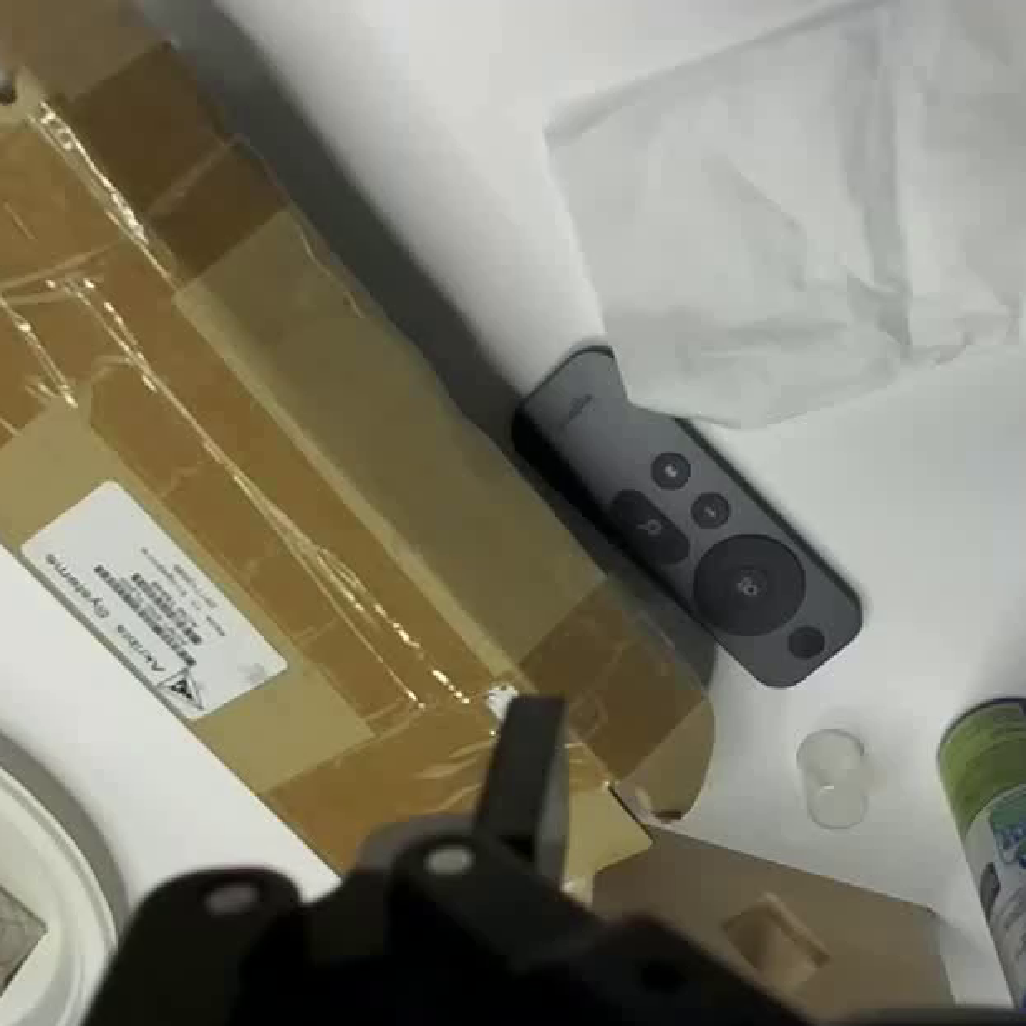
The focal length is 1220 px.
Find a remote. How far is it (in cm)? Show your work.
Location: (682, 508)
Opposite edges: (550, 377), (826, 658)
Size in the image = √((826 − 550)² + (658 − 377)²) = 394 px
Actual size ≈ 13.9 cm
Distance from the camera = focal length × actual size ÷ size in the image = 1220 × 13.9 ÷ 394 = 43.0 cm
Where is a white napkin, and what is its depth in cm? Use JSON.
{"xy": [938, 176], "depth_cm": 36.6}
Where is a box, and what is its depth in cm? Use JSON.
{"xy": [62, 287], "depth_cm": 32.4}
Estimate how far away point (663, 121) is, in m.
0.363
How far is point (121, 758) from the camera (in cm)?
47.3
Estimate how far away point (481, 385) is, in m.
0.402
